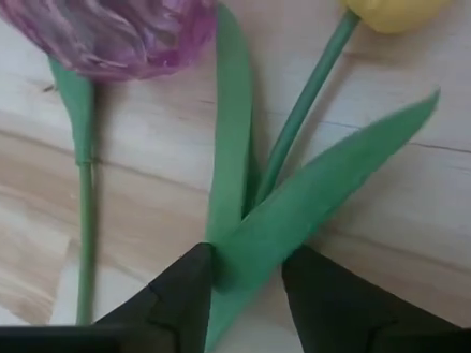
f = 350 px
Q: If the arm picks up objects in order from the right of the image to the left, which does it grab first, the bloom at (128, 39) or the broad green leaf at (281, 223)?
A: the broad green leaf
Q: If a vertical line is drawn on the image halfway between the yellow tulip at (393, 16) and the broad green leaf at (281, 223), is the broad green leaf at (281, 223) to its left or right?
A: left
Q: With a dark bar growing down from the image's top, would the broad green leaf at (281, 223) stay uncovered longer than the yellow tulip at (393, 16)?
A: yes
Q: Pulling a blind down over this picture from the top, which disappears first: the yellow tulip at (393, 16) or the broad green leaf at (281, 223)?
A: the yellow tulip
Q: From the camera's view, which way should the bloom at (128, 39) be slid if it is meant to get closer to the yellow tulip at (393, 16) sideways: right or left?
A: right
